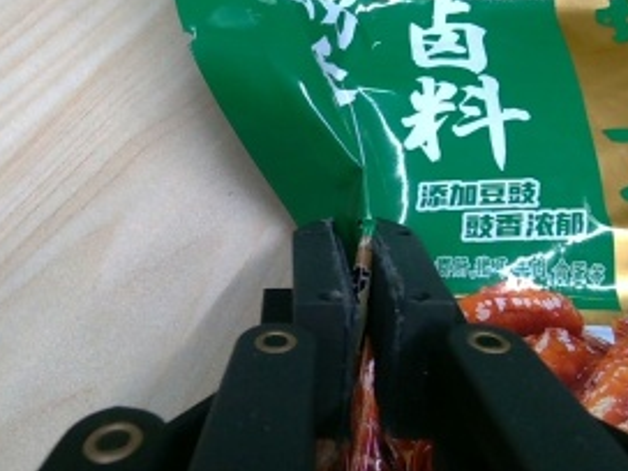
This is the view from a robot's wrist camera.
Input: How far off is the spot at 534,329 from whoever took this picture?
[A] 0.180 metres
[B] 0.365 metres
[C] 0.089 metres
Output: C
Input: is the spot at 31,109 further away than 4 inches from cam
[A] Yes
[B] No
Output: A
